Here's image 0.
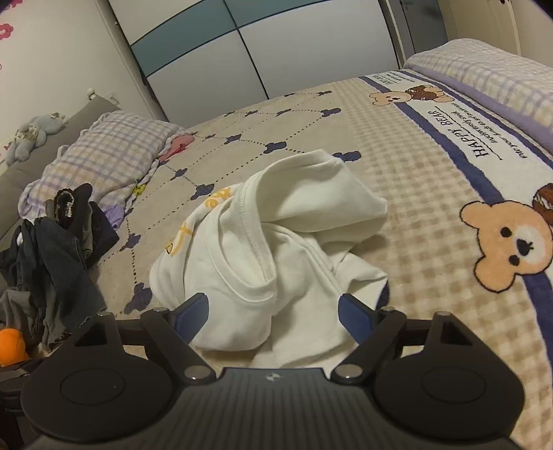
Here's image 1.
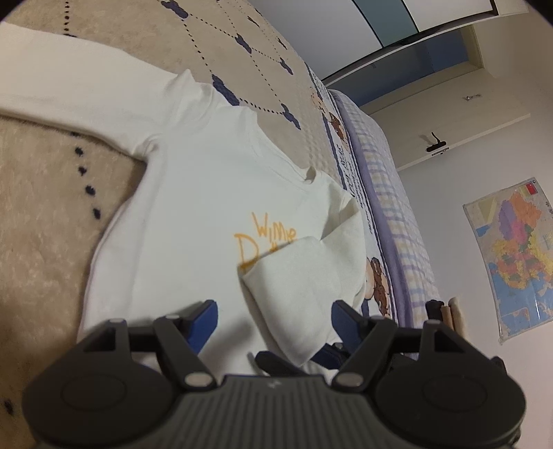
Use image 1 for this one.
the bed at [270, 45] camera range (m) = 0.585
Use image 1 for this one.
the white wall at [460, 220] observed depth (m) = 1.498
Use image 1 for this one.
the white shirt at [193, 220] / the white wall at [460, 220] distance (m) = 1.924
